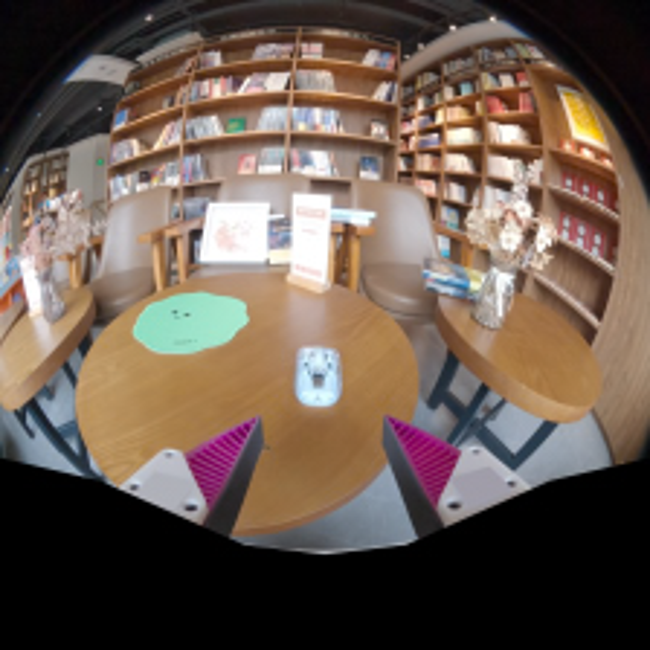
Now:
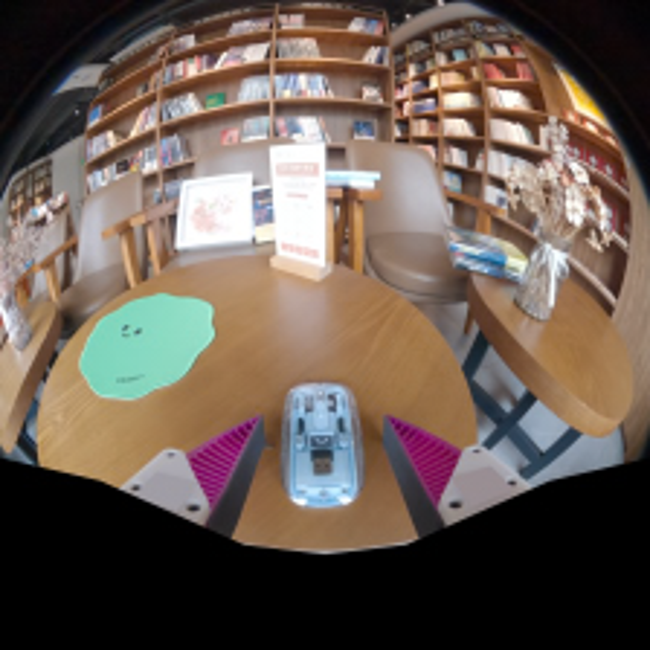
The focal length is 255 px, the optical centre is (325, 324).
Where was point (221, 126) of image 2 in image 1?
[240, 151]
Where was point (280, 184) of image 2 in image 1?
[298, 222]
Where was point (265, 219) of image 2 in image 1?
[278, 244]
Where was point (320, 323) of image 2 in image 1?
[320, 318]
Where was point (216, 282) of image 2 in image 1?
[245, 288]
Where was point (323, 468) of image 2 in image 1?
[318, 384]
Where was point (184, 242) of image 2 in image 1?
[207, 256]
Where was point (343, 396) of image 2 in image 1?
[332, 352]
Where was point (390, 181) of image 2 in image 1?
[386, 218]
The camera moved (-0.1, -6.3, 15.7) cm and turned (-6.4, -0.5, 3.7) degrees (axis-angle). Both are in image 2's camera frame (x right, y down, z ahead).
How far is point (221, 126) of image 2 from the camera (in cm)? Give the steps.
In image 1: (240, 151)
Lens distortion: too large to triangulate
Depth ~ 144.8 cm
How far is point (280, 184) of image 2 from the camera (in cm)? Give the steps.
In image 1: (298, 222)
Lens distortion: too large to triangulate
Depth ~ 36.0 cm
